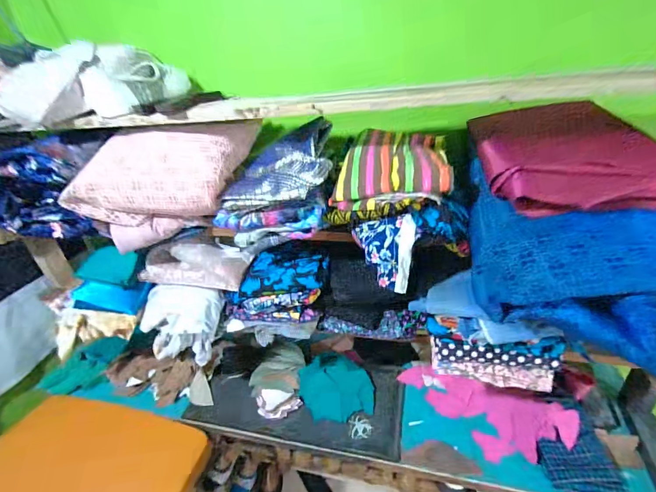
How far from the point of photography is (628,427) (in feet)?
2.417

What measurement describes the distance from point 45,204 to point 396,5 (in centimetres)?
89.1

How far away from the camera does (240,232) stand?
629mm

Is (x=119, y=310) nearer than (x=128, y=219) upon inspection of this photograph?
No

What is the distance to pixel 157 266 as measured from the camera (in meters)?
0.758

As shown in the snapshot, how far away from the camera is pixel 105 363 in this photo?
3.574 feet

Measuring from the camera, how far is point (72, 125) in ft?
2.246

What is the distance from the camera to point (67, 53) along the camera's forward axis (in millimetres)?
712

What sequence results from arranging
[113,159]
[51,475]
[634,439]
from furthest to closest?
[634,439] > [113,159] > [51,475]

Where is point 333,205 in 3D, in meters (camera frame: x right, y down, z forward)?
(0.010, -0.066, 0.555)

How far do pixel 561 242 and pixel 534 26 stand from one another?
0.507 metres

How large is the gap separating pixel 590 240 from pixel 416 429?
617mm

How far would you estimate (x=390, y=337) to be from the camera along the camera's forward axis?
2.190 ft

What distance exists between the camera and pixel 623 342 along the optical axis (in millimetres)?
382

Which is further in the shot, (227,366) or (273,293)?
(227,366)

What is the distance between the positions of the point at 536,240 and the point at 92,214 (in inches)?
30.05

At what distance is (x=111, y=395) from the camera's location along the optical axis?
3.098ft

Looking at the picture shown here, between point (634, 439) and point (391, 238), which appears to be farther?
point (634, 439)

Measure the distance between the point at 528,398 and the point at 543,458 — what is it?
0.122 metres

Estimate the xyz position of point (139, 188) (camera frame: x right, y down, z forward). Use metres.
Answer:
(-0.343, -0.104, 0.622)

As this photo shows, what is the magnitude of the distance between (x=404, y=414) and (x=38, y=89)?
1.048 metres

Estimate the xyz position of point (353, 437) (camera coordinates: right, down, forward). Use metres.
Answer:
(0.058, 0.438, 0.783)

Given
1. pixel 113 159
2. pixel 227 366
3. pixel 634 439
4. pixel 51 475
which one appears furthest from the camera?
pixel 227 366
